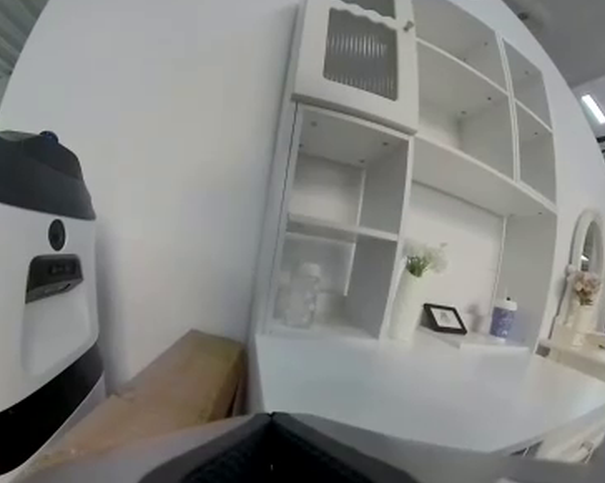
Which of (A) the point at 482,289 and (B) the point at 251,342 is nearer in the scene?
(B) the point at 251,342

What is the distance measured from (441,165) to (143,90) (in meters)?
0.92

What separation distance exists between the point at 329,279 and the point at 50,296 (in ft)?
2.29

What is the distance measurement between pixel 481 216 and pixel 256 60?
3.260ft

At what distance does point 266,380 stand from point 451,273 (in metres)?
0.86

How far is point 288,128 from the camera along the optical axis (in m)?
0.52

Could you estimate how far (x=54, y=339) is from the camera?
293mm

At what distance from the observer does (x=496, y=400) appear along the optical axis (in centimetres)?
30.7

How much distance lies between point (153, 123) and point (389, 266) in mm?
781

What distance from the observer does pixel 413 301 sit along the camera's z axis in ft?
2.07

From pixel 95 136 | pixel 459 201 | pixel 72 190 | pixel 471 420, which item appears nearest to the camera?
pixel 471 420

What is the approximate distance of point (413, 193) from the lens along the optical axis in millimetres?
867

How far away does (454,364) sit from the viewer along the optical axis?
0.48 m

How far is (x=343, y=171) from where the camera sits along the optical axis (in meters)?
0.80

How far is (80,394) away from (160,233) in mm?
476

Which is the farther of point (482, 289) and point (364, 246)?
point (482, 289)

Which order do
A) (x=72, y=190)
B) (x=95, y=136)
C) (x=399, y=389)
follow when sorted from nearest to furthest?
1. (x=399, y=389)
2. (x=72, y=190)
3. (x=95, y=136)

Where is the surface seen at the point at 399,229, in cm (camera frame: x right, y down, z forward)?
(21.8, -3.0, 56.0)

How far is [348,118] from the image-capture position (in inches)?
21.57

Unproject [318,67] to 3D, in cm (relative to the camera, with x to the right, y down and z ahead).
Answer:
(4.1, -38.7, 52.2)

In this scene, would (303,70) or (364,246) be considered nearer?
(303,70)

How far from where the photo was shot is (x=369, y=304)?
62.2cm

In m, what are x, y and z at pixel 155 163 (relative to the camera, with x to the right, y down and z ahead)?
(-0.427, -0.248, 0.677)
